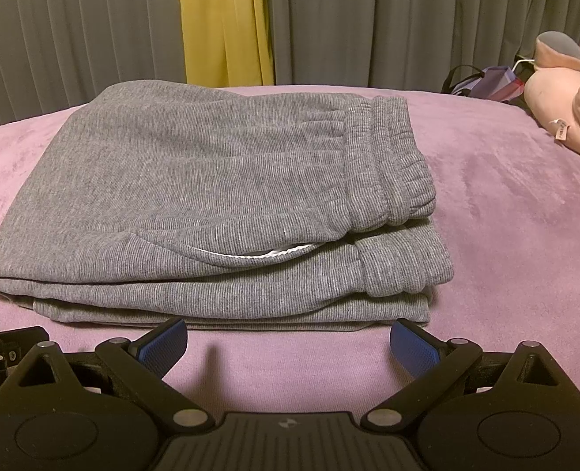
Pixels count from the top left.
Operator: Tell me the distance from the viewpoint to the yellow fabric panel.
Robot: 33.7 inches
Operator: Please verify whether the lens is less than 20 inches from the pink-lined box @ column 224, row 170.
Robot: not in view
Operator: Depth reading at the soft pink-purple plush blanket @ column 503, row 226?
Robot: 9.9 inches
